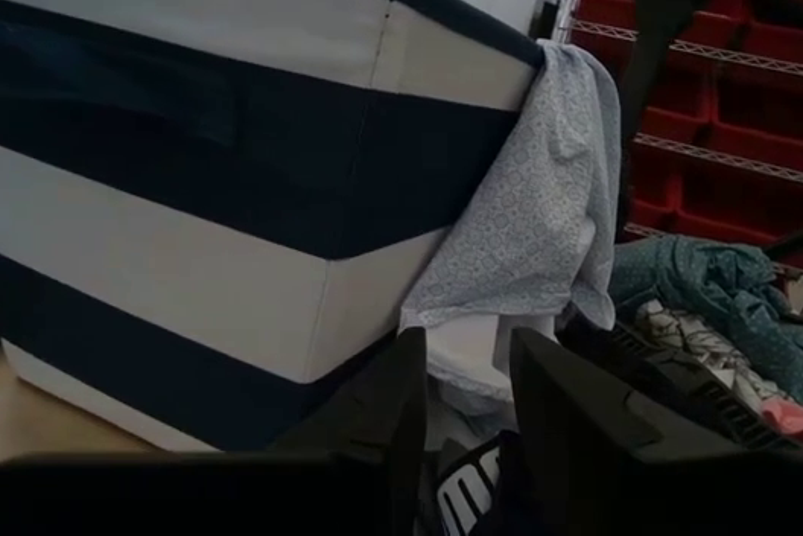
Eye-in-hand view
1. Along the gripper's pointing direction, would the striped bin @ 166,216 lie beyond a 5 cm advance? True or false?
true
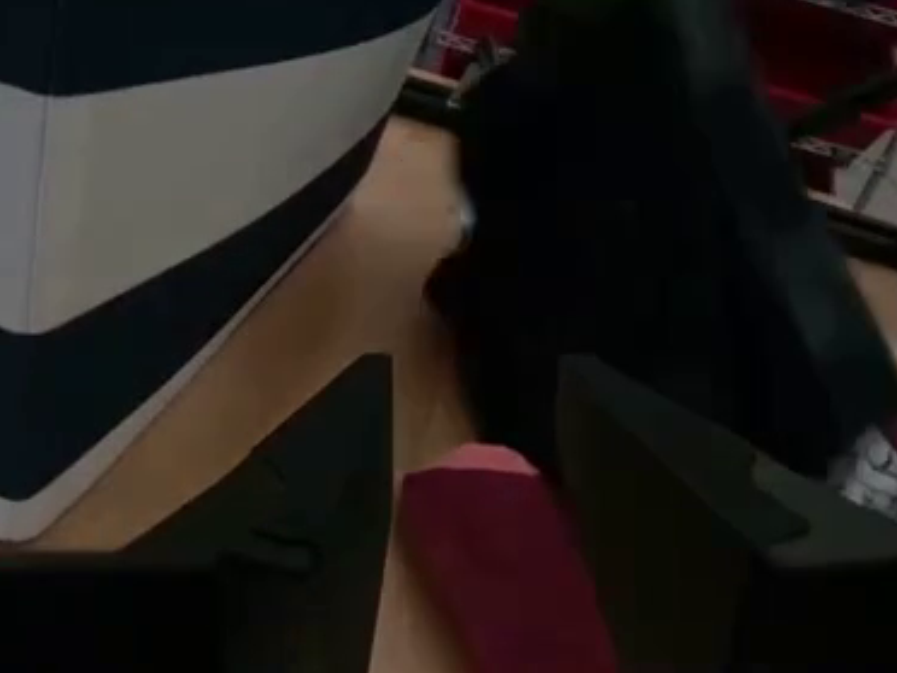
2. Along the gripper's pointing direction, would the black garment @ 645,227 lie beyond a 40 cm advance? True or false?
false
